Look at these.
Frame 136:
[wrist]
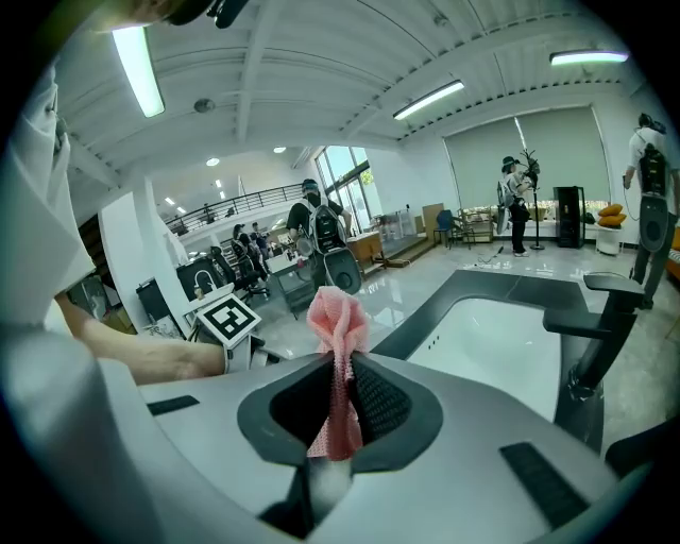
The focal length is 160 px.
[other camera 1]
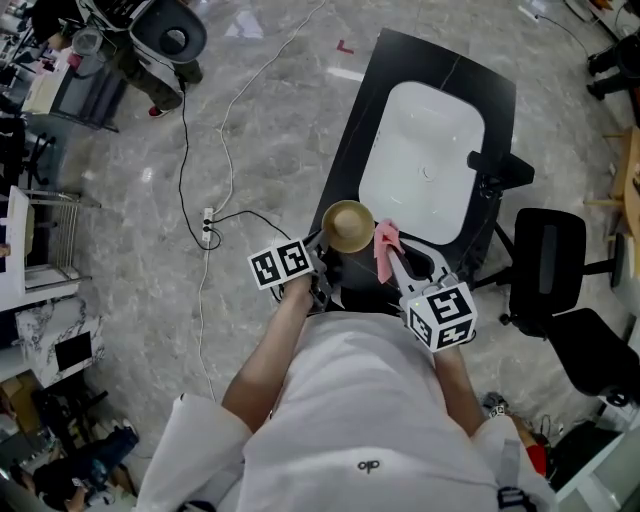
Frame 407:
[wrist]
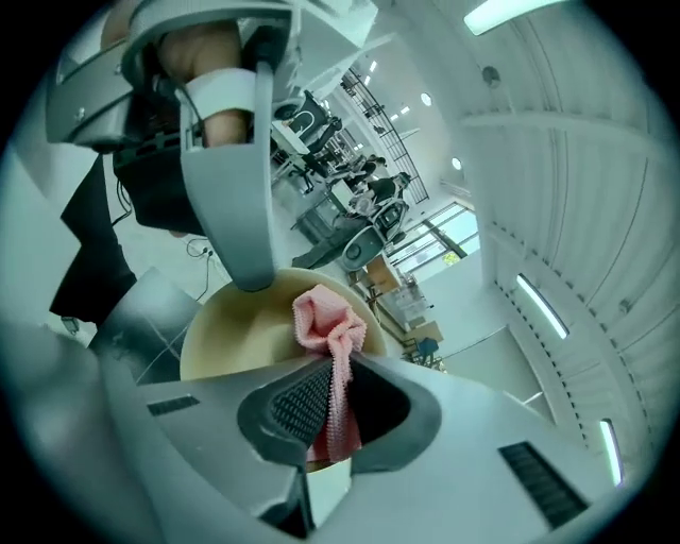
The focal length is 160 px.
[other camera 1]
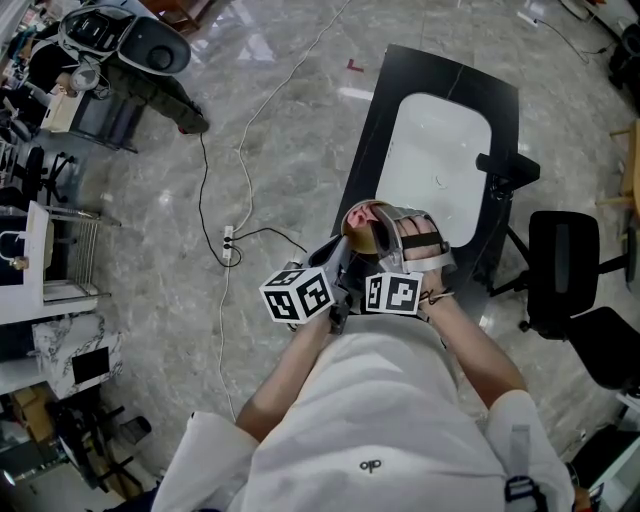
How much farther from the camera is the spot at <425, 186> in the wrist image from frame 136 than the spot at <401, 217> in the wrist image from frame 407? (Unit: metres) 2.17 metres
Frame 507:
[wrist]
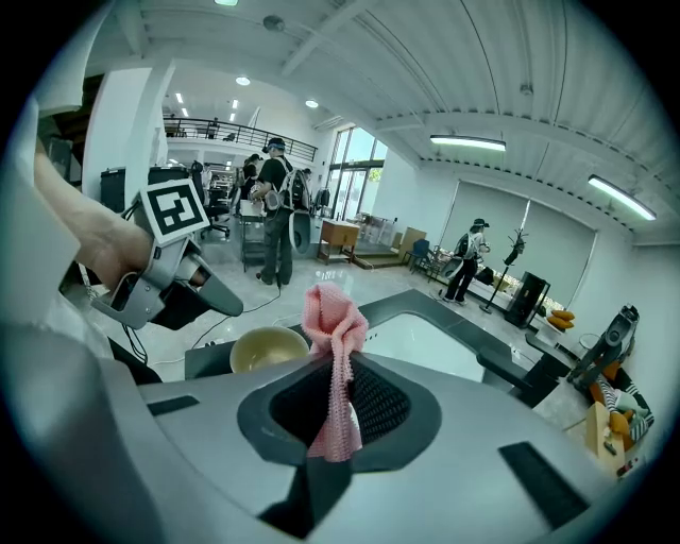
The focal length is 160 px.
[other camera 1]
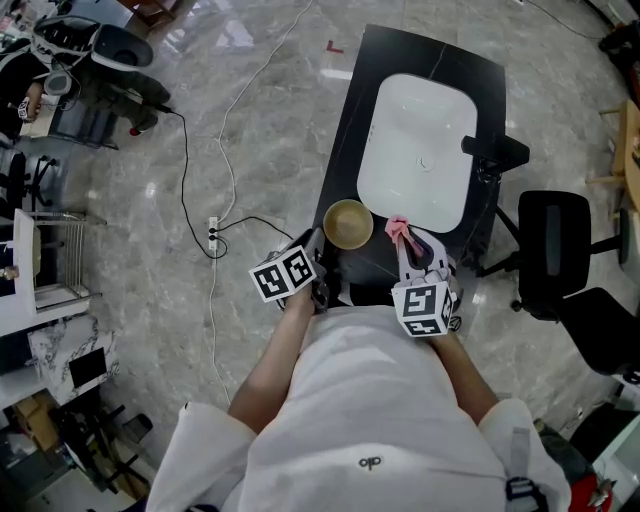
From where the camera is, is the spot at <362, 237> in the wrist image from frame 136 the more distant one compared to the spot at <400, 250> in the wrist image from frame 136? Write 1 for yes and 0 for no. 0
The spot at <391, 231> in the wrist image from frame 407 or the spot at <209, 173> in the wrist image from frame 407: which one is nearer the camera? the spot at <209, 173> in the wrist image from frame 407
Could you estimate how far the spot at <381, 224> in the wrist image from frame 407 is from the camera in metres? 1.45 metres
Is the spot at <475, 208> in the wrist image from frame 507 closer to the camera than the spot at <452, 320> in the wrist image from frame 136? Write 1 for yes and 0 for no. 0
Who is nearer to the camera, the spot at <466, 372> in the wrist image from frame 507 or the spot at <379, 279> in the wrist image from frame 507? the spot at <466, 372> in the wrist image from frame 507
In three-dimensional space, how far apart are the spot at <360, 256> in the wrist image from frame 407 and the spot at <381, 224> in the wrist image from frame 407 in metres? 0.36 metres
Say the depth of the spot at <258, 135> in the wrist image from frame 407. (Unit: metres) 0.05 metres
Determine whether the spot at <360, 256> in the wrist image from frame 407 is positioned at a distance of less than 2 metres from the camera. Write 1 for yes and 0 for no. 1
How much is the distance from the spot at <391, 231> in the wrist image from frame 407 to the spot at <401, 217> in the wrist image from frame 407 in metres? 0.16 metres
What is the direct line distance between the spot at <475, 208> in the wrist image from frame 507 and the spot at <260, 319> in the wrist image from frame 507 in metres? 4.64 metres
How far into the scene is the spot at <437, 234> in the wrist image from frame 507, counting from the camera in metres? 3.72 metres
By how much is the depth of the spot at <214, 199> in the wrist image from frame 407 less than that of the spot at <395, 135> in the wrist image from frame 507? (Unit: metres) 2.74 metres
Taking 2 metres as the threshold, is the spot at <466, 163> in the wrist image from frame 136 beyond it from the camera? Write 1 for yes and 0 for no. 1
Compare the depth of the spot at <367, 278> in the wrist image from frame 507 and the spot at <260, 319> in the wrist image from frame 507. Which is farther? the spot at <367, 278> in the wrist image from frame 507
